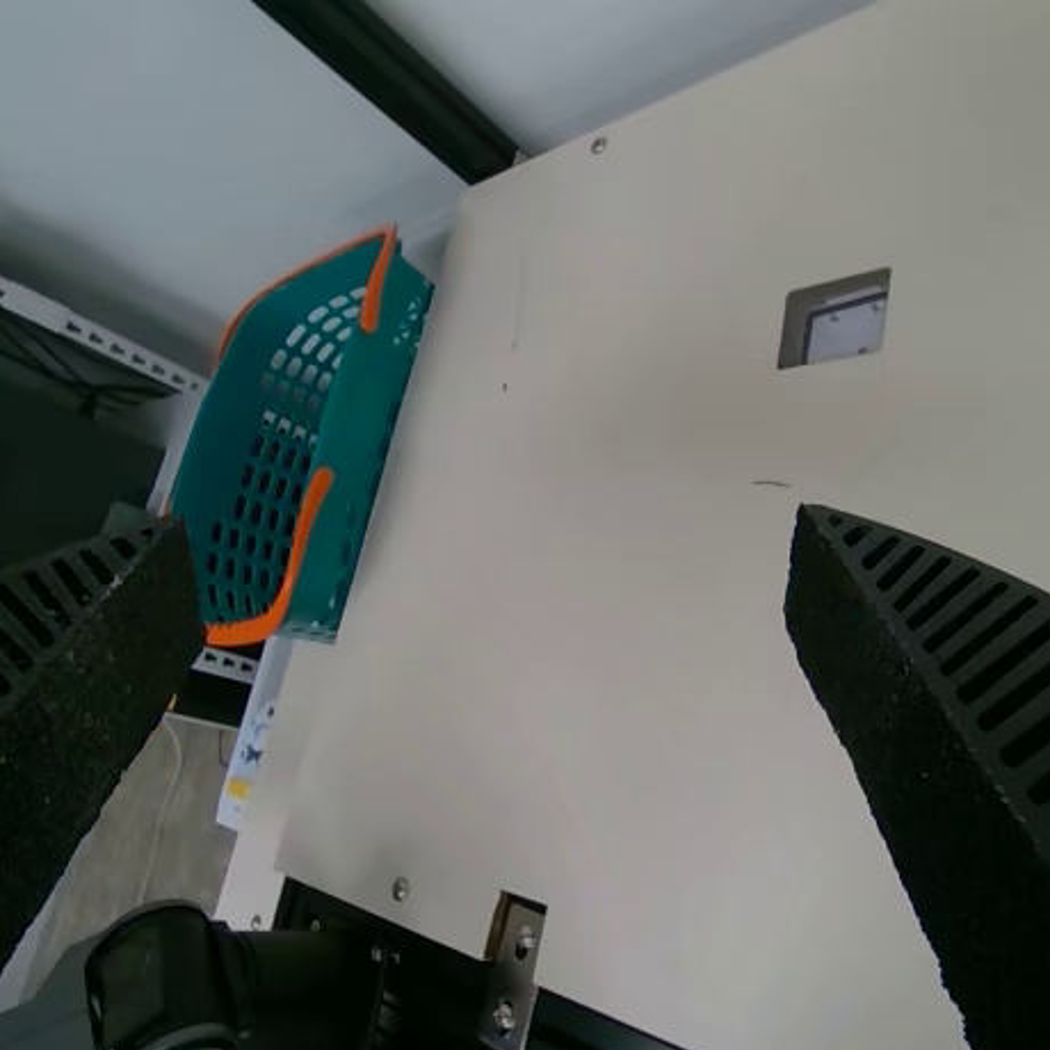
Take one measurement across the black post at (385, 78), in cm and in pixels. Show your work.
Physical size ≈ 5.2 cm
Opposite edges: (369, 99), (411, 48)
Size in the image = sqrt((411 - 369)^2 + (99 - 48)^2) = 66 px
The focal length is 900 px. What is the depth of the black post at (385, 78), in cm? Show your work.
Depth = focal length * physical size / size in the image = 900 * 5.2 / 66 = 70.9 cm
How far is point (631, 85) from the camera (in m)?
0.718
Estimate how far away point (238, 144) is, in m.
0.909
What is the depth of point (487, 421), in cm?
67.7
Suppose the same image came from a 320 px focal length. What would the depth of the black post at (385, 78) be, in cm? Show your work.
Depth = focal length * physical size / size in the image = 320 * 5.2 / 66 = 25.2 cm
